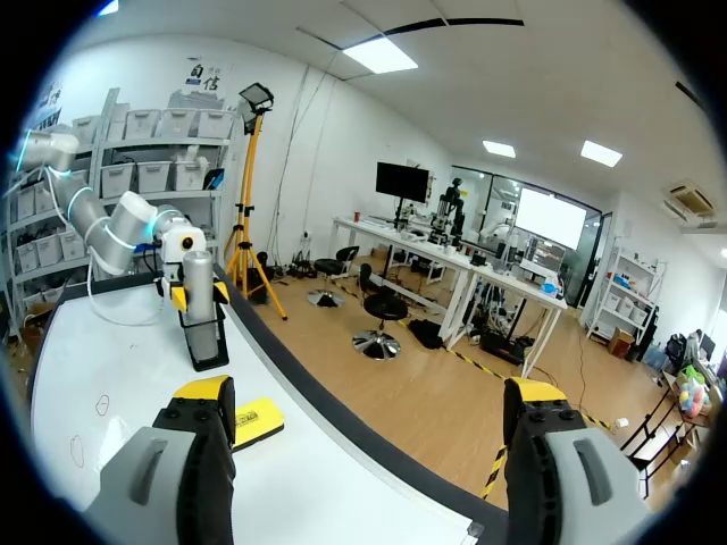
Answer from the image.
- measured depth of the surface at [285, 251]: 9.4 feet.
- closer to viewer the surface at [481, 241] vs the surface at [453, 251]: The surface at [453, 251].
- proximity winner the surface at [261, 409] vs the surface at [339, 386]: The surface at [261, 409].
